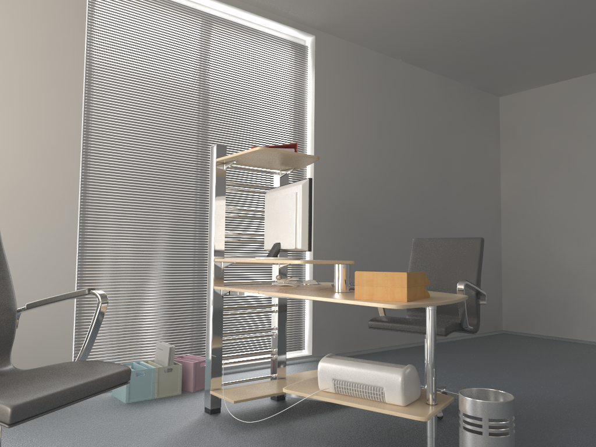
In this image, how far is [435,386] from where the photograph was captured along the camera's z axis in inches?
86.8

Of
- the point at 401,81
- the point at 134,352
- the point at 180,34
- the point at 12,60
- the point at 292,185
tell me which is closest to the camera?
the point at 292,185

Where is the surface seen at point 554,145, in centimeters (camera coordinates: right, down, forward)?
(301, -91, 605)

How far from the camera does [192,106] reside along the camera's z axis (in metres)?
3.99

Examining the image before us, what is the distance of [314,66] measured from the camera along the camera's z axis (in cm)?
471

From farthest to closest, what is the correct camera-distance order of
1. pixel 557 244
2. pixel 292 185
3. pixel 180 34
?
pixel 557 244 > pixel 180 34 > pixel 292 185

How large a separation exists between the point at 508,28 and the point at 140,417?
436 cm

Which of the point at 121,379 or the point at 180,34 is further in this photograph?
the point at 180,34

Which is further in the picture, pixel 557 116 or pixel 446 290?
pixel 557 116

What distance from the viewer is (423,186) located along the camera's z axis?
560cm

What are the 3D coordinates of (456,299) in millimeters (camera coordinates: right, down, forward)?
(681, 326, 2215)

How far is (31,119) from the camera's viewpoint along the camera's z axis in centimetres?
322

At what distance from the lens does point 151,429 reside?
2.69m

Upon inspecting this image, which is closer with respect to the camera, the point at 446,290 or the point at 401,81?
the point at 446,290

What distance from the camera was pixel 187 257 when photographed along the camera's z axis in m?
3.91

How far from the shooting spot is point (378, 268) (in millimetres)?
5103

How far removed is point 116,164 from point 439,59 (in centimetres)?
354

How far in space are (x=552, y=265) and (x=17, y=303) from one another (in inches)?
215

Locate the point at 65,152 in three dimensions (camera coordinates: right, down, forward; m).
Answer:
(-1.50, -0.46, 3.34)

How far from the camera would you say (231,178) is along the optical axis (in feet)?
13.7

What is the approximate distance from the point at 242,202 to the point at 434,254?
162 cm

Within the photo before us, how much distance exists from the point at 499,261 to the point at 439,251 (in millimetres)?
3413

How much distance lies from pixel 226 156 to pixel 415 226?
10.1ft
